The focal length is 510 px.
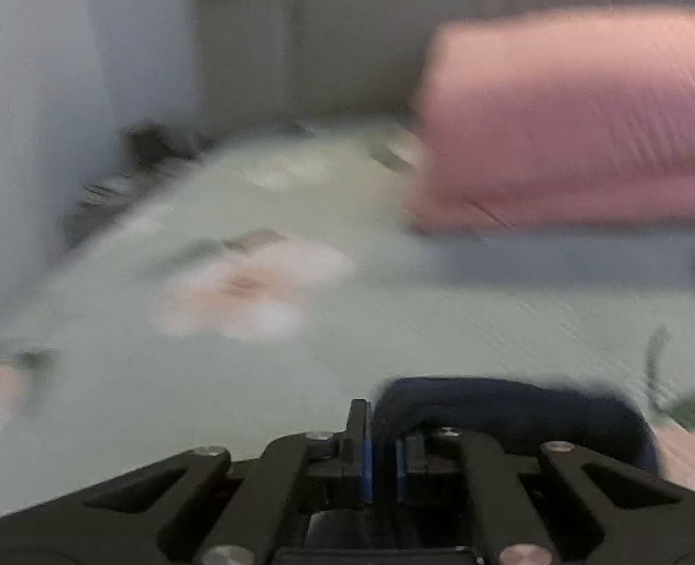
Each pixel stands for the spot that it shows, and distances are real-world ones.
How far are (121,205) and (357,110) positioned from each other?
72.8 cm

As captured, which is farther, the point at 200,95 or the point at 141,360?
the point at 200,95

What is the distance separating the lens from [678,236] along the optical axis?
48.8 centimetres

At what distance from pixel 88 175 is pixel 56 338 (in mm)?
1091

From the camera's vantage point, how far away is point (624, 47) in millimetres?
554

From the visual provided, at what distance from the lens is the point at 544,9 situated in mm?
850

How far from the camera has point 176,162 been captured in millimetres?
1436

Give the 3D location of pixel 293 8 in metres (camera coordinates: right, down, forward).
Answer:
(-0.128, -0.611, 1.010)

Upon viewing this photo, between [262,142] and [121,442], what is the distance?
0.888m

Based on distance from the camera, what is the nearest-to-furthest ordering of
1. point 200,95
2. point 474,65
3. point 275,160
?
point 474,65
point 275,160
point 200,95

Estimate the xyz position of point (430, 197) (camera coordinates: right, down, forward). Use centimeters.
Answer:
(9.8, -10.1, 58.8)

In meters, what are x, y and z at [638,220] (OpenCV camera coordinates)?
(0.328, -0.072, 0.503)

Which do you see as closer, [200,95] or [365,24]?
[365,24]

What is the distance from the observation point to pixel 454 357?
40.8 cm

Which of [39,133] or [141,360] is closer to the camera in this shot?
[141,360]

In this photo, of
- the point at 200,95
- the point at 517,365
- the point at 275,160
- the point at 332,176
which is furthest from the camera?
the point at 200,95

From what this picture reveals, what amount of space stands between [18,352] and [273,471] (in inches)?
24.73

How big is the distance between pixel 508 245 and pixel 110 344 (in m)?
0.465

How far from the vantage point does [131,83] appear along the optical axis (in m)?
1.461

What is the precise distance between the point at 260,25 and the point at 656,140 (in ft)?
3.007

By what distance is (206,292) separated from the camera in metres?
0.587

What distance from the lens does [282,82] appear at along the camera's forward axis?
3.582 ft

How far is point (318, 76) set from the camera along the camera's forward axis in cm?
105.9
